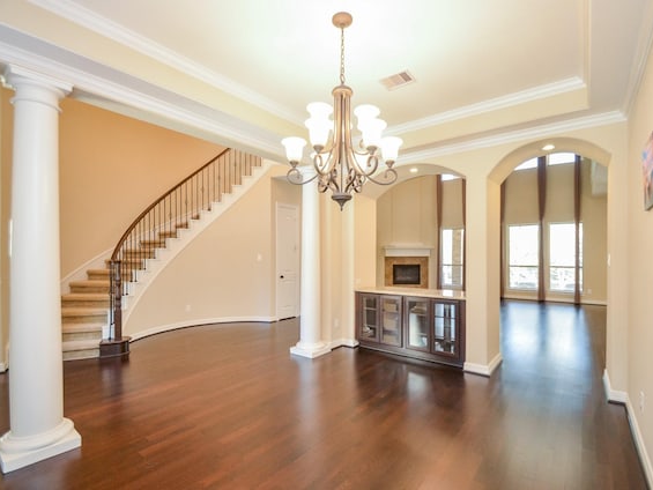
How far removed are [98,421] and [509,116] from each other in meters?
4.79

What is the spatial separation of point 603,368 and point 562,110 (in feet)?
10.3

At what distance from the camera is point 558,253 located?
31.6 feet

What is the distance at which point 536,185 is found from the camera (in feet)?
32.5

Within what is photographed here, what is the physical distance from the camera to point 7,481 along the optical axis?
216 cm

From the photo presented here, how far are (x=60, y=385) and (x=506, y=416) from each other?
3.56 metres

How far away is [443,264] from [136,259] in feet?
28.0

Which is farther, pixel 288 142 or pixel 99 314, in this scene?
pixel 99 314

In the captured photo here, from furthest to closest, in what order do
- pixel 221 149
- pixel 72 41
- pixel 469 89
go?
1. pixel 221 149
2. pixel 469 89
3. pixel 72 41

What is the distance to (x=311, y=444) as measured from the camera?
2.55 m

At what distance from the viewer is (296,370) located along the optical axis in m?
4.15

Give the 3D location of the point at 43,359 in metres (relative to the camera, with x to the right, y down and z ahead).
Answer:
(-1.94, 0.79, 2.40)

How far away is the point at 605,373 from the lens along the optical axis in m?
3.69

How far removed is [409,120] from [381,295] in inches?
94.0

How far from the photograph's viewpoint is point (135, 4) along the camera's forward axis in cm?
232

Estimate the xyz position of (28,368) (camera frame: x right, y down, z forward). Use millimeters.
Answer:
(-2002, 827, 2351)

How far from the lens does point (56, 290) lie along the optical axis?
2.49 meters

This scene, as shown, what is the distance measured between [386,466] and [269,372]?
6.87 ft

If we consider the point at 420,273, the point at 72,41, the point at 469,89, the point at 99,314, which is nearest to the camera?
the point at 72,41

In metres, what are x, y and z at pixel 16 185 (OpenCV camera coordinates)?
(-2.05, -0.39, 2.32)

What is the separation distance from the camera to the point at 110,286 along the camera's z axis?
5.03 metres

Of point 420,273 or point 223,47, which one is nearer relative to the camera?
point 223,47

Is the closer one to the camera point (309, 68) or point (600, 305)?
point (309, 68)
